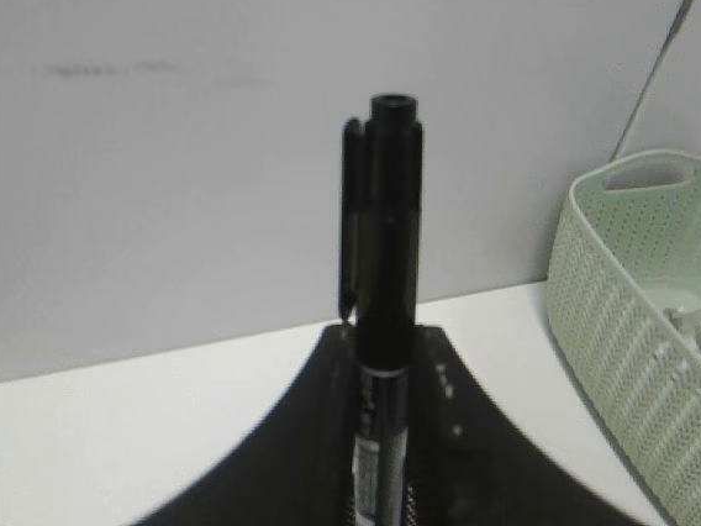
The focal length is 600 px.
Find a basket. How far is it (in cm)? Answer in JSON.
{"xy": [660, 229], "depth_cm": 53.4}
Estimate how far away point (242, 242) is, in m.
0.402
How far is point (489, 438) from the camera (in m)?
0.079
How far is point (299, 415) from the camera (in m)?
0.084
